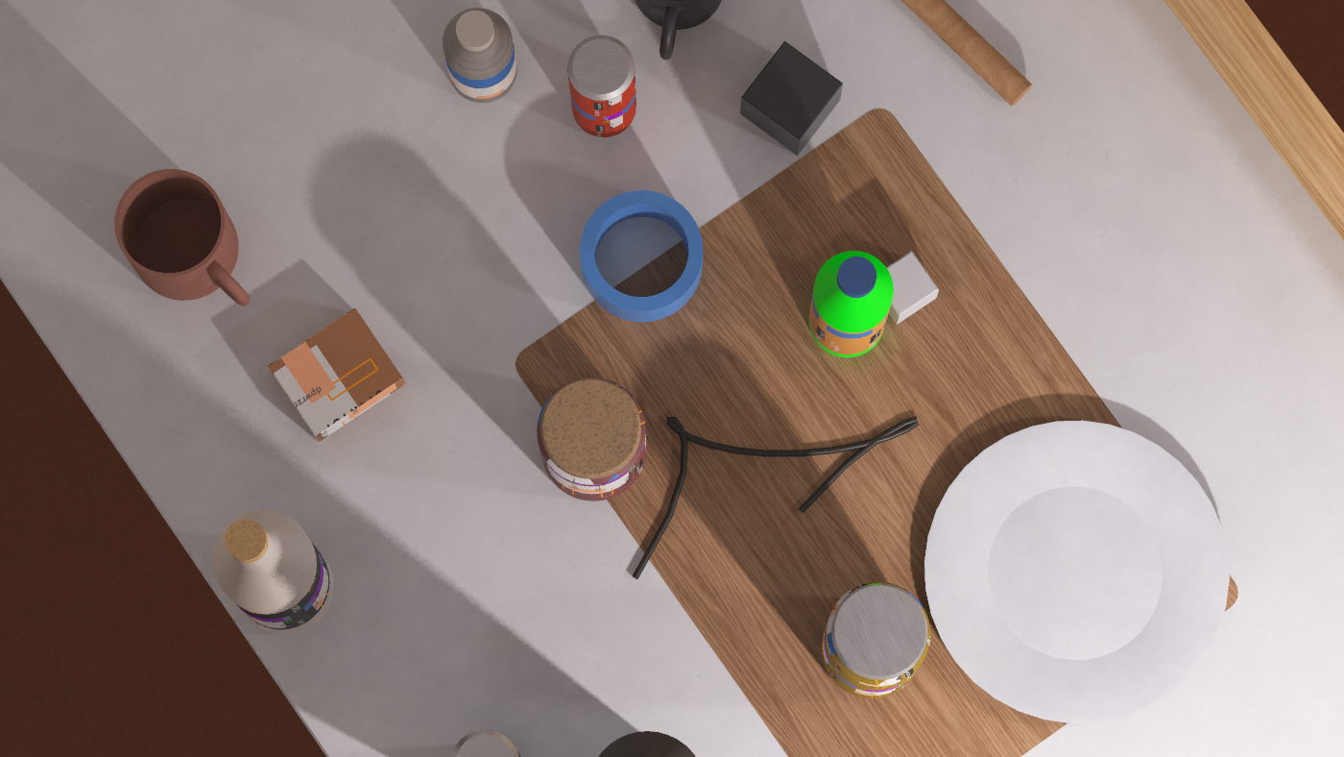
Operator: From the camera, how far is the jar at 592,438 in m?
Robot: 3.00 m
Operator: what depth is the mug at 179,236 at
Give it in m.
Robot: 3.15 m
Operator: Report the depth value at the spot at pixel 456,134. Give it in m.
Robot: 3.17 m
